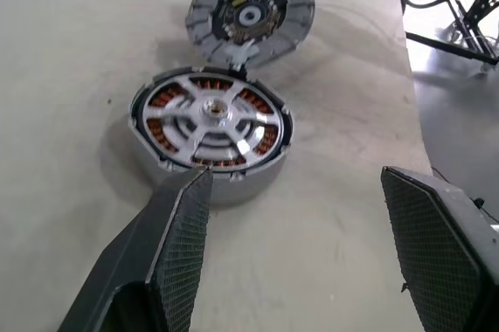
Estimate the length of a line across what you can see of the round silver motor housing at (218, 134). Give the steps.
Actual span: about 8.4 cm
Opposite edges: (130, 105), (285, 157)
Span in the image = sqrt((285 - 130)^2 + (157 - 105)^2) = 163 px
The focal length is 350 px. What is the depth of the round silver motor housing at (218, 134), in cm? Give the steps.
Distance from the camera = focal length * actual span / span in the image = 350 * 8.4 / 163 = 18.0 cm
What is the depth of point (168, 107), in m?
0.18
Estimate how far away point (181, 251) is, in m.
0.07
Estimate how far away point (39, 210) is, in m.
0.15
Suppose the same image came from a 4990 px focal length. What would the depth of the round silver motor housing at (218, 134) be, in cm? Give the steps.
Distance from the camera = focal length * actual span / span in the image = 4990 * 8.4 / 163 = 257.2 cm
